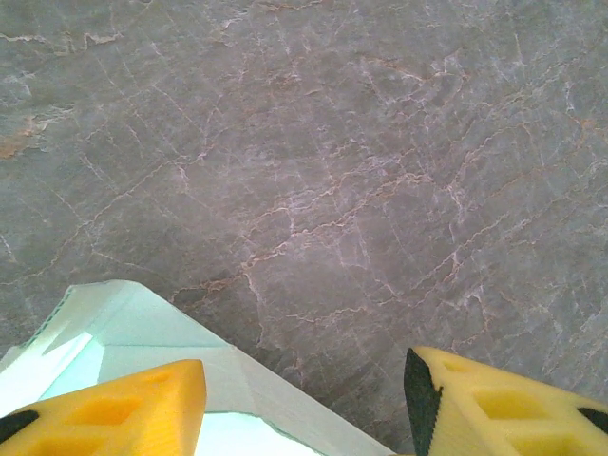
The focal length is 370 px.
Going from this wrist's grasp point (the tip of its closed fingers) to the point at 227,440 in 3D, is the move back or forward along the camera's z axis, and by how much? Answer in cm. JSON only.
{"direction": "forward", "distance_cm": 1.9}

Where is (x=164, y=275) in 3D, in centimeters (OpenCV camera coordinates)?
(-6.5, 2.2, 18.0)

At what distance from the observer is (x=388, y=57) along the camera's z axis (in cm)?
23.3

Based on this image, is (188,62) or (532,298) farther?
(532,298)

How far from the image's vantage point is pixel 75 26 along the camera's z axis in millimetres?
170

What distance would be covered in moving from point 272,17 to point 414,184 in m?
0.129

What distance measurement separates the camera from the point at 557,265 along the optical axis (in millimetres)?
284

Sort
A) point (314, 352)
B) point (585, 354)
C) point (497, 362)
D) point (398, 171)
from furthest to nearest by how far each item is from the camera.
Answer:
point (585, 354)
point (497, 362)
point (398, 171)
point (314, 352)

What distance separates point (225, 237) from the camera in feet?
0.629

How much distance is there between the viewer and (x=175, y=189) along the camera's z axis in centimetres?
18.3

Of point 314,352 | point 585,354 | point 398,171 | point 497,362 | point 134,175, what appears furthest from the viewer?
point 585,354

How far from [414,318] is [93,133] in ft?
0.670

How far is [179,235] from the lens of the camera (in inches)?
7.21

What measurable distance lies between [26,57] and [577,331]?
0.392 meters

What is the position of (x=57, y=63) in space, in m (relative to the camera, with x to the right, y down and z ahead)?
(-0.109, -0.075, 0.167)

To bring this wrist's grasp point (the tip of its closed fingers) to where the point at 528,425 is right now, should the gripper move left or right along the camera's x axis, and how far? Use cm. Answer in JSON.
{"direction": "right", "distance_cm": 3.5}

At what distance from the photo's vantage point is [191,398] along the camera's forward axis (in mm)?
84

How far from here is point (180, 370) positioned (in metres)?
0.082

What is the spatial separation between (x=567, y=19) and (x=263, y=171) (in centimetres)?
29.0

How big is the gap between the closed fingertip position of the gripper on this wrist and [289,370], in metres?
0.116

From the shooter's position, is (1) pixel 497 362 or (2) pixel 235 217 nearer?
(2) pixel 235 217

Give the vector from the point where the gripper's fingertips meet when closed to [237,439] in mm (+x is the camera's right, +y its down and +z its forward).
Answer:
(-20, 30, 20)

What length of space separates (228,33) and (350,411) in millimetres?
219

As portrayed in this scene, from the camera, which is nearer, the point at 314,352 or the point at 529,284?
the point at 314,352

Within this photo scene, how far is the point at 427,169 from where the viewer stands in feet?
0.790

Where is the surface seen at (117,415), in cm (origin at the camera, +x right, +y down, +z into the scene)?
(-3.6, 3.7, 7.2)

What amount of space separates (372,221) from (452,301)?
0.261 feet
